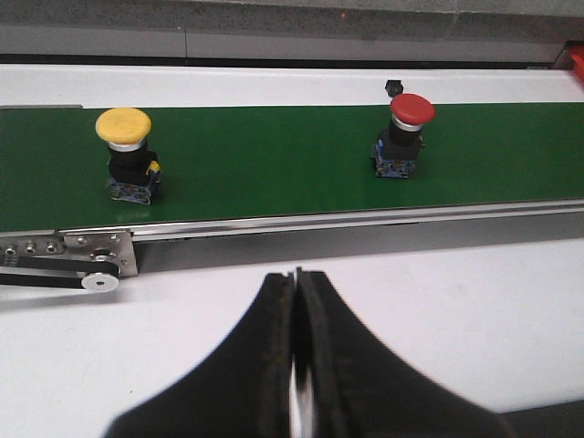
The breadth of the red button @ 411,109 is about 0.04 meters.
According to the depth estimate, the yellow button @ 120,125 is 0.33 meters from the camera.
